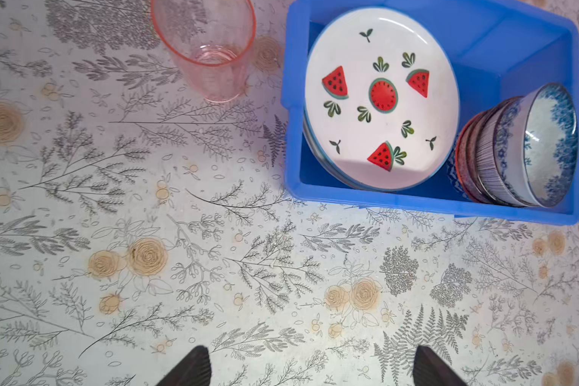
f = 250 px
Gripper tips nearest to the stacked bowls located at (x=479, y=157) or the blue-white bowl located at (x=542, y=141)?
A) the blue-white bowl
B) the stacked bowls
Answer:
B
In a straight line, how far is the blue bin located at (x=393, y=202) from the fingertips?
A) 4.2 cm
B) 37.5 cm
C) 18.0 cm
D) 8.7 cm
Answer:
C
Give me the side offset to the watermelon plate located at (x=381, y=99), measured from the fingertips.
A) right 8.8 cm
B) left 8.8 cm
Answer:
A
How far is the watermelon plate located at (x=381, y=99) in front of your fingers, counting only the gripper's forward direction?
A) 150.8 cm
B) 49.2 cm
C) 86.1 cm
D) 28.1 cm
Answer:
D
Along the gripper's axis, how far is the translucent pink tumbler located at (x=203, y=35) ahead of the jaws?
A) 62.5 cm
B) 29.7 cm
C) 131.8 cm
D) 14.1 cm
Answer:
B
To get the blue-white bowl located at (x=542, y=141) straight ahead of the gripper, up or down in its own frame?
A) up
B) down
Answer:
A
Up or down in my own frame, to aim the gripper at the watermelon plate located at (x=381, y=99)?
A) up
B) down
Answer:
A
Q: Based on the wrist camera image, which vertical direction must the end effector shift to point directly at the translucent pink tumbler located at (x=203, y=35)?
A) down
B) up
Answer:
B
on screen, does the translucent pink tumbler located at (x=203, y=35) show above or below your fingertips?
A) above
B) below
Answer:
A
